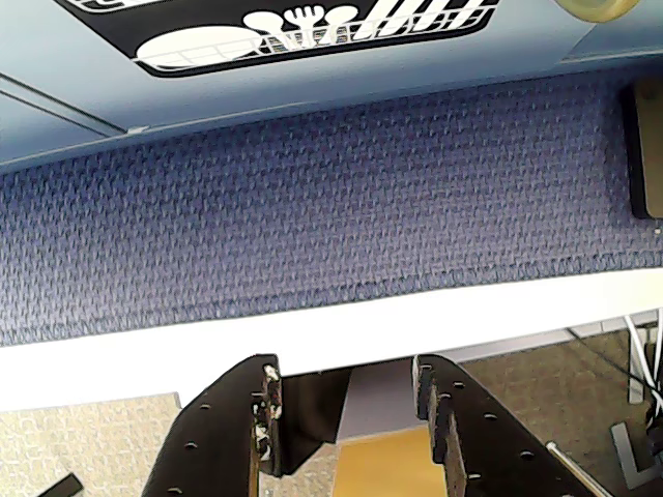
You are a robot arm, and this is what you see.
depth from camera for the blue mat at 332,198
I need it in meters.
0.346 m
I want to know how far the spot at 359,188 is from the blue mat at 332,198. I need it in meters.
0.015 m
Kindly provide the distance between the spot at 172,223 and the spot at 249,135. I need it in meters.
0.060 m
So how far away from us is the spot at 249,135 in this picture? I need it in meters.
0.342 m
